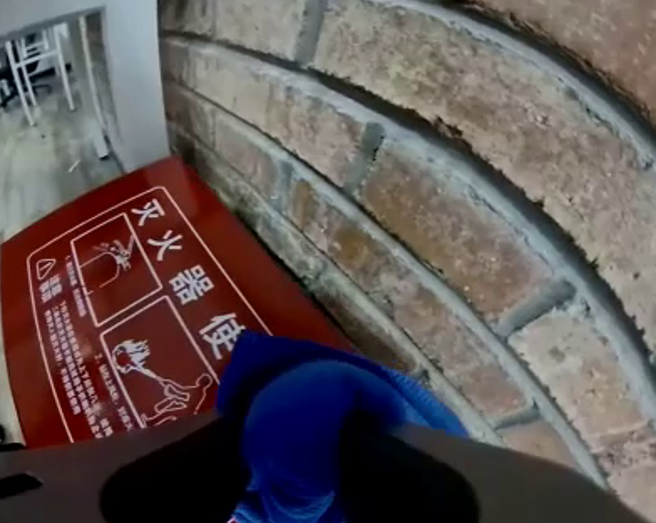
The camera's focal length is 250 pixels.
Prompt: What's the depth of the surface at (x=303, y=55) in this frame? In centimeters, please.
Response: Roughly 13.6 centimeters from the viewpoint.

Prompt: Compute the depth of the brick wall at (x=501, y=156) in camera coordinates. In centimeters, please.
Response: Around 9.8 centimeters.

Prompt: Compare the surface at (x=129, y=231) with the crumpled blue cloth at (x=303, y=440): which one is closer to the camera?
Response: The crumpled blue cloth at (x=303, y=440) is closer.

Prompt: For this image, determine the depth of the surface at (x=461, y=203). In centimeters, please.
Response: 12.0 centimeters, roughly.

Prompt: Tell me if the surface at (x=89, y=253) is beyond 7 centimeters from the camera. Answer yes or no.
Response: yes

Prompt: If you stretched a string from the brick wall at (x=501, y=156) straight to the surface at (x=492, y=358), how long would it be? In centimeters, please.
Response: Straight line: 11.3 centimeters.

